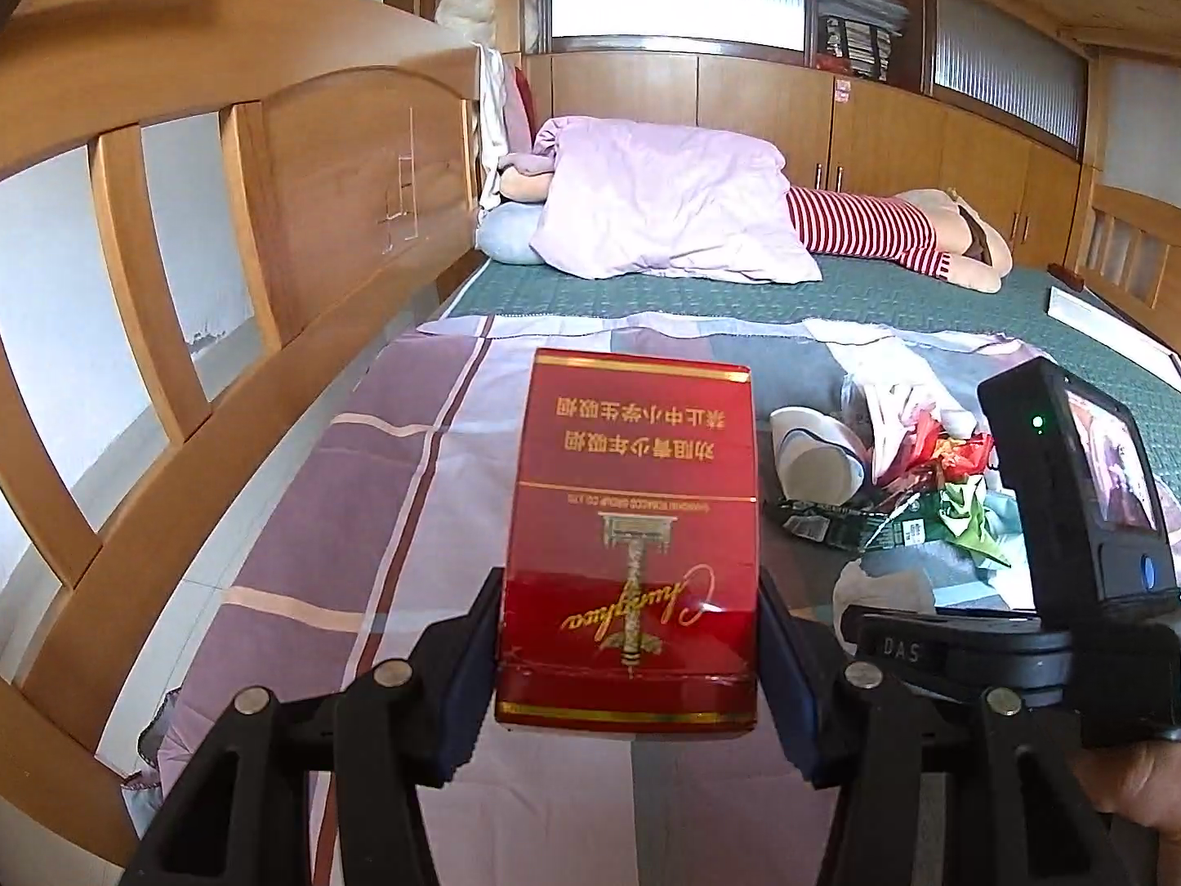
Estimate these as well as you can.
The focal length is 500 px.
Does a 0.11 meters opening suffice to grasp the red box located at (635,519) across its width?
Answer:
Yep.
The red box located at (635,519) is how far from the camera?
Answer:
4.2 inches.
